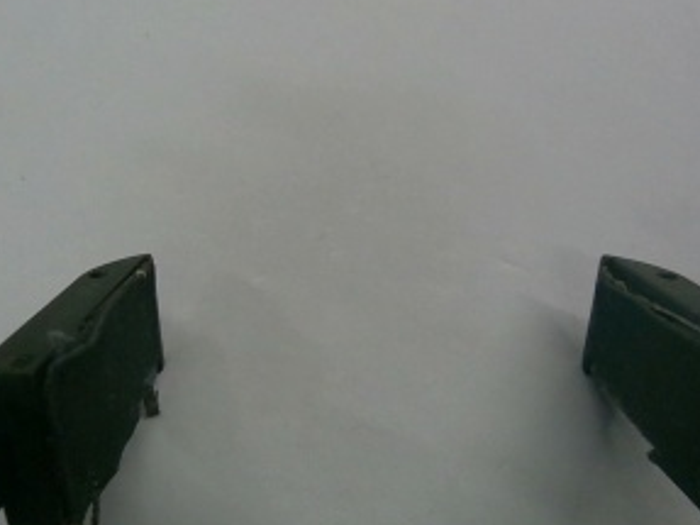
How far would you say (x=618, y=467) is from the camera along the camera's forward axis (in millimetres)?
104

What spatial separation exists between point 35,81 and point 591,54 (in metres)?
0.152

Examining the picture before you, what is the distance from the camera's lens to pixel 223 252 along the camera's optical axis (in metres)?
0.118

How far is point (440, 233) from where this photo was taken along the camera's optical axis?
12.2 centimetres

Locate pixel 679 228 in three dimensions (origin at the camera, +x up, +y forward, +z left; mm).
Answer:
(8, 126, -77)

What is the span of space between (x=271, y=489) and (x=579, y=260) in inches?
3.23

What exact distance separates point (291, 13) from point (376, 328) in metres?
0.098

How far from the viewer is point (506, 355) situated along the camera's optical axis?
0.366ft

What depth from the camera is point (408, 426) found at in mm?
104

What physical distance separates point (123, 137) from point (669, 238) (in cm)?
13.3

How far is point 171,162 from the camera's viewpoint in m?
0.127

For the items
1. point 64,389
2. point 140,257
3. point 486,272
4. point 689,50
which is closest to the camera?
point 64,389

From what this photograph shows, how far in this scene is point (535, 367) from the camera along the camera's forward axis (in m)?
0.111

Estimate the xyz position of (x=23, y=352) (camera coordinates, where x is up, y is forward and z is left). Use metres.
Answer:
(-0.011, 0.061, 0.039)

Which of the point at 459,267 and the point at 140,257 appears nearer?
the point at 140,257

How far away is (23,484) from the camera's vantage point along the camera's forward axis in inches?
2.43

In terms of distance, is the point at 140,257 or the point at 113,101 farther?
the point at 113,101

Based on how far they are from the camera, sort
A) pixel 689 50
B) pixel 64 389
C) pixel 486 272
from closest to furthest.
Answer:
pixel 64 389 < pixel 486 272 < pixel 689 50

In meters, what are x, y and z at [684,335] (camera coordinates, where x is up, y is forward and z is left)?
(-0.010, 0.071, -0.044)

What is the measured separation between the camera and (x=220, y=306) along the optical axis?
0.368ft

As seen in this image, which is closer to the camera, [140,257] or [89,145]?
[140,257]

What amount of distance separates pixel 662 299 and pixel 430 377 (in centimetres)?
4.6

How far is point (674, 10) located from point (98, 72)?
0.166m
